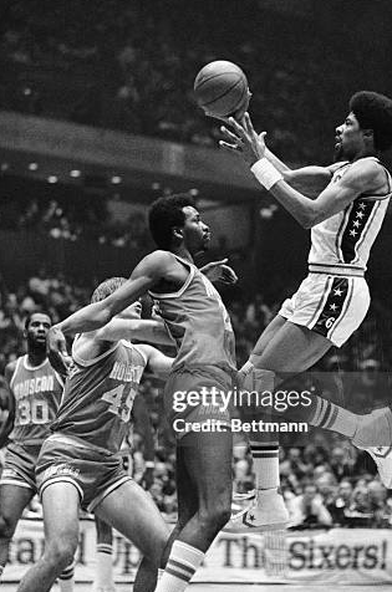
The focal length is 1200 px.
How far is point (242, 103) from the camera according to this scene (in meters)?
6.30

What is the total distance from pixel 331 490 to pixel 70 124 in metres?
9.21

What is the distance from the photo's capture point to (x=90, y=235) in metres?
21.8

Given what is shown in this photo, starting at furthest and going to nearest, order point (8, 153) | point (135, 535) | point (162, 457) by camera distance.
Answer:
point (8, 153)
point (162, 457)
point (135, 535)

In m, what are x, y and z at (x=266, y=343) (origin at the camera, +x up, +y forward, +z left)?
(-0.26, 6.51, -0.39)

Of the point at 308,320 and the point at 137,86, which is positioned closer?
the point at 308,320

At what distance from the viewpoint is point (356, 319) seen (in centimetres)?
646

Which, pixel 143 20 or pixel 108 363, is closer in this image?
pixel 108 363

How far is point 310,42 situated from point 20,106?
5955mm

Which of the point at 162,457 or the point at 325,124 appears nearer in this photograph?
the point at 162,457

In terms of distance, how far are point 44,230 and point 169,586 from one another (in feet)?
54.4

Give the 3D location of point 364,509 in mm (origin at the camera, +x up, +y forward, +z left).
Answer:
(-2782, 15574, -2190)

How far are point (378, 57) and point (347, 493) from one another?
9511 millimetres

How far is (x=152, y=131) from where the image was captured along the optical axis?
22547mm

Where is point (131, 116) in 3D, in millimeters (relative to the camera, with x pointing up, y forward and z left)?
(3414, 22676, 1228)

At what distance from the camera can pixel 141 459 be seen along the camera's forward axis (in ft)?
47.8

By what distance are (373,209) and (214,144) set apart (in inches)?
643

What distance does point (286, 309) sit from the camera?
21.4ft

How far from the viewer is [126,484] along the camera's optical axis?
6536mm

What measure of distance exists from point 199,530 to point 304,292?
4.97 ft

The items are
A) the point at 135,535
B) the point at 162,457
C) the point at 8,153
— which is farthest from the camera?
the point at 8,153

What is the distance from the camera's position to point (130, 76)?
23.6m

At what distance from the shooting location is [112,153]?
22.0 m
